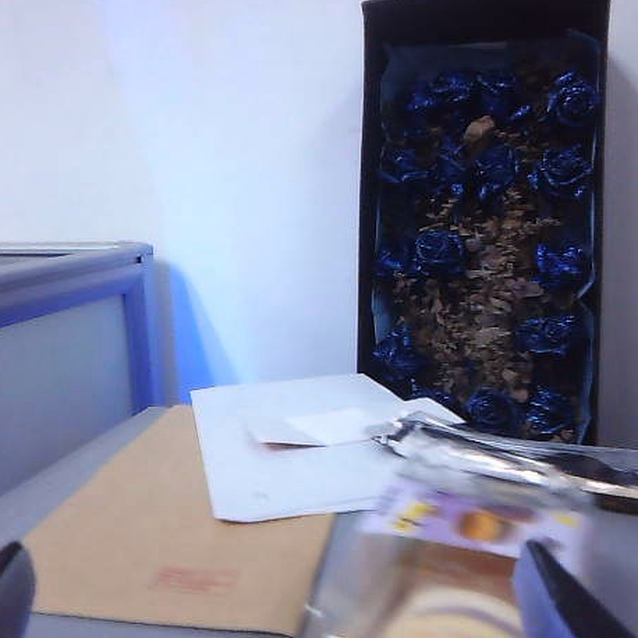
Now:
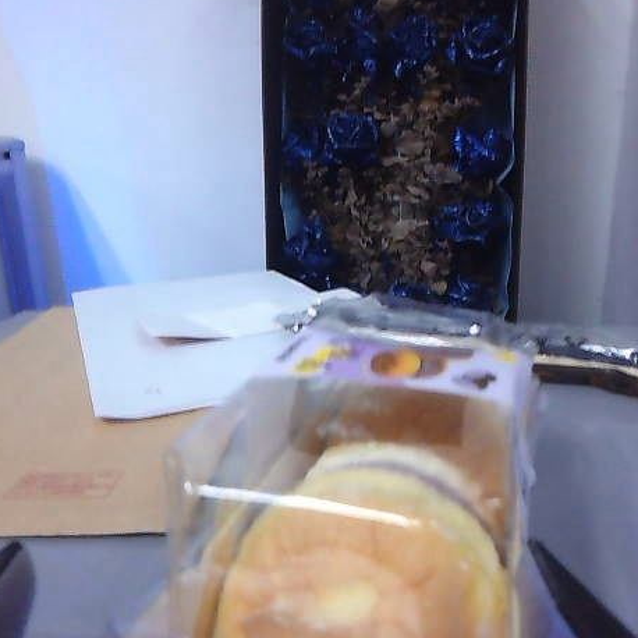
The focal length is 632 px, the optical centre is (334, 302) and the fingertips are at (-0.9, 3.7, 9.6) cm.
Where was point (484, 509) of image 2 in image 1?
out of view
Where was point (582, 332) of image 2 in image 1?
out of view
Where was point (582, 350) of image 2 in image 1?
out of view
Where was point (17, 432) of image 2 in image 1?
[152, 528]
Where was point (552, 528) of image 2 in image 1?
out of view
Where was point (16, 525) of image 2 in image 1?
[158, 615]
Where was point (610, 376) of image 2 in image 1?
out of view
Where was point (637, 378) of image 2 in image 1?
out of view
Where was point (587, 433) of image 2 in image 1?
out of view
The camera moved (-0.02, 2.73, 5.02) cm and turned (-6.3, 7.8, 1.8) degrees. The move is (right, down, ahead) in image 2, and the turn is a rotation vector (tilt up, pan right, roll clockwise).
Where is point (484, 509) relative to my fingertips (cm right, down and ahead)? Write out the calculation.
Same point in image 1: out of view, so can't triangulate
Depth ≈ 12.9 cm
Right of the camera = (x − centre x) × depth ÷ focal length = (484 − 334) × 12.9 ÷ 632 = 3.1 cm
Down from the camera = (y − centre y) × depth ÷ focal length = (509 − 302) × 12.9 ÷ 632 = 4.2 cm
Offset = (right, down, depth) − fingertips = (3.1, 4.2, 12.9) − (-0.9, 3.7, 9.6) = (4.0, 0.5, 3.3) cm
Between the fingers? no
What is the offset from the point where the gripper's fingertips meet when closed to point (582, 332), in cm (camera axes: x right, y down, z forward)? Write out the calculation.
Same point in image 1: out of view, so can't triangulate
Depth ≈ 30.6 cm
Right of the camera = (x − centre x) × depth ÷ focal length = (582 − 334) × 30.6 ÷ 632 = 12.0 cm
Down from the camera = (y − centre y) × depth ÷ focal length = (332 − 302) × 30.6 ÷ 632 = 1.5 cm
Offset = (right, down, depth) − fingertips = (12.0, 1.5, 30.6) − (-0.9, 3.7, 9.6) = (12.9, -2.2, 21.0) cm
Between the fingers? no
